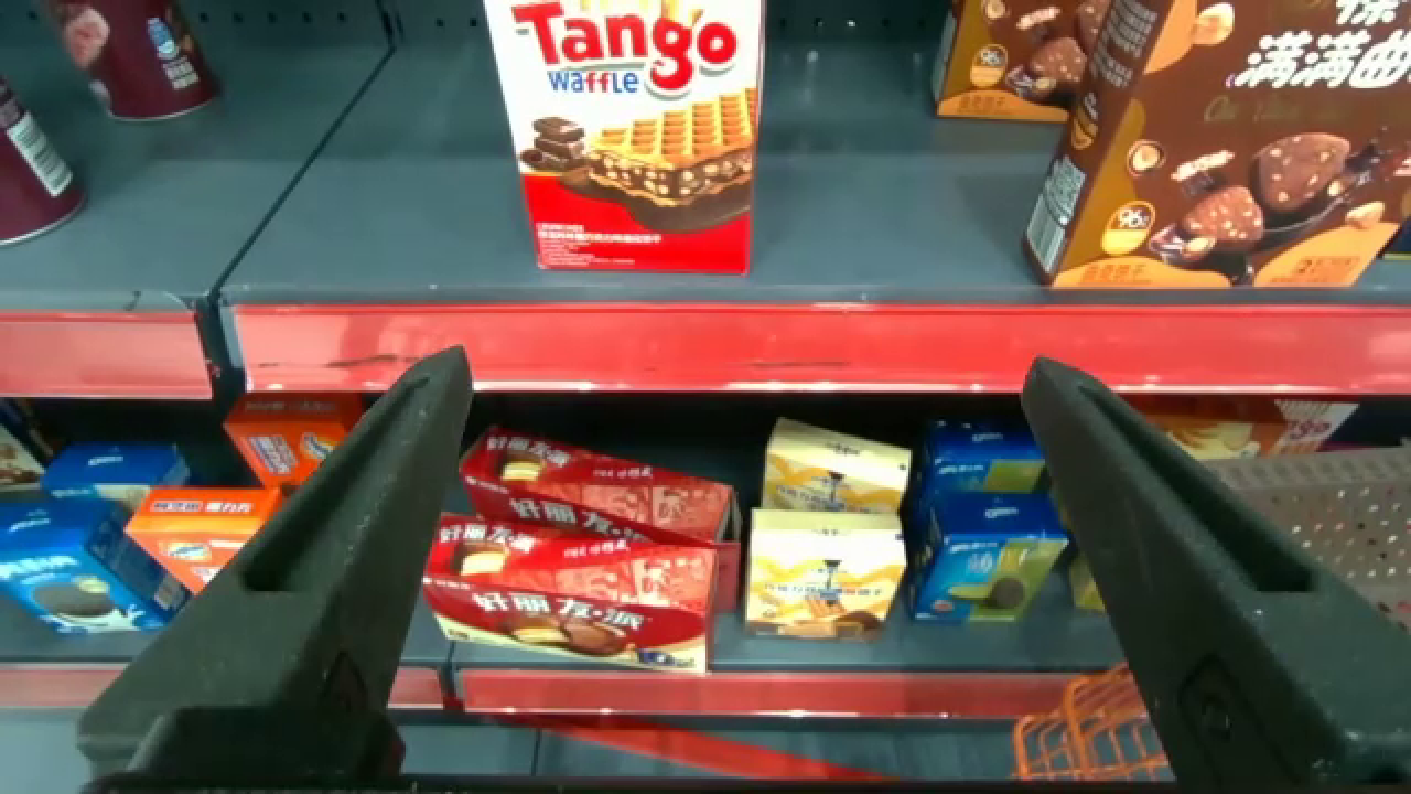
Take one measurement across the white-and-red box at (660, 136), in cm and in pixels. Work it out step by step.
Actual size ≈ 10.9 cm
Opposite edges: (512, 136), (757, 136)
Size in the image = 757 − 512 = 245 px
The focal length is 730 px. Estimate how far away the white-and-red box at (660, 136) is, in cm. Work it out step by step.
Distance from the camera = focal length × actual size / size in the image = 730 × 10.9 / 245 = 32.5 cm
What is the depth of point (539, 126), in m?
0.319
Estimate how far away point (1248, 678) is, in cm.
7.2
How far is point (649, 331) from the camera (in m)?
0.358
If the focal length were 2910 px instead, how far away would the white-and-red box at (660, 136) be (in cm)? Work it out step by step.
Distance from the camera = focal length × actual size / size in the image = 2910 × 10.9 / 245 = 129.5 cm
